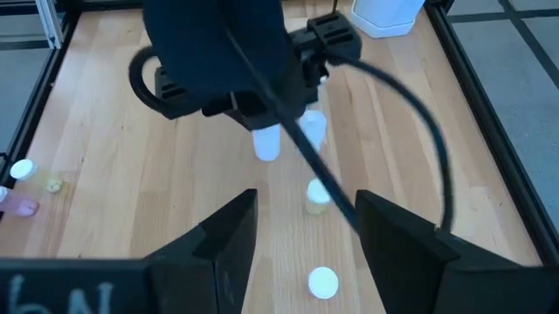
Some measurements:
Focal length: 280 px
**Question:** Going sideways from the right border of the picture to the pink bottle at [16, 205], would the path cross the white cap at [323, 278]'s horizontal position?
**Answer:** yes

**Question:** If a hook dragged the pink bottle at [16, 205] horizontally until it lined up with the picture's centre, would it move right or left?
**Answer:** right

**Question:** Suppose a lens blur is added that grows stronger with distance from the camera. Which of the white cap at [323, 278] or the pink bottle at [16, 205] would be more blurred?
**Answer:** the pink bottle

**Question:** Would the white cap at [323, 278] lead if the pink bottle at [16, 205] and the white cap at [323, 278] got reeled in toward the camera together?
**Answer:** yes

